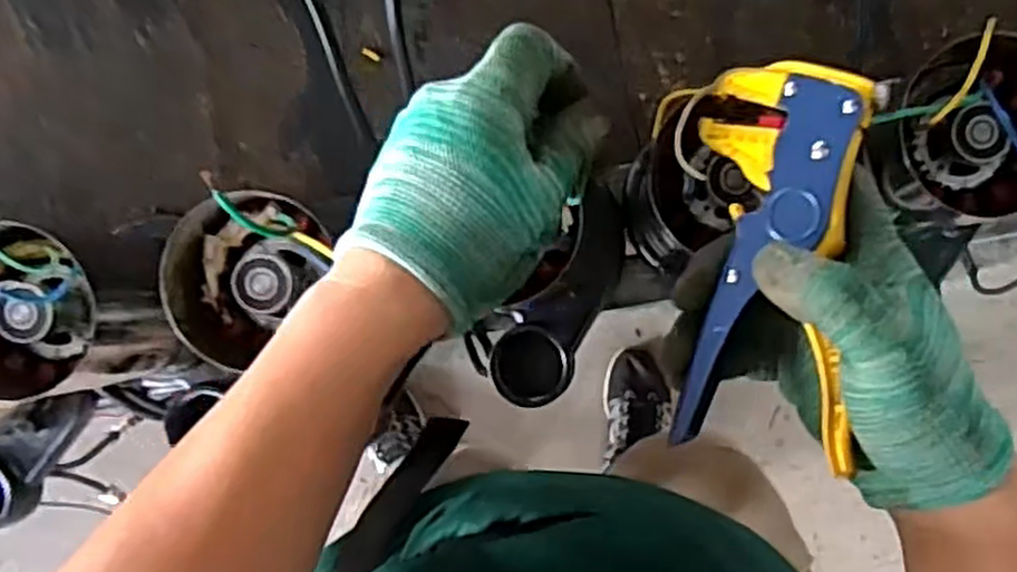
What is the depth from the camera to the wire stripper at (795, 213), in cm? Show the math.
Opposite edges: (873, 82), (837, 475)
Real size across the line of sight: about 16.9 cm
Size in pixels = sqrt((873 - 837)^2 + (475 - 82)^2) = 395 px
Focal length: about 840 px
Distance = focal length * real size / size in pixels = 840 * 16.9 / 395 = 35.9 cm
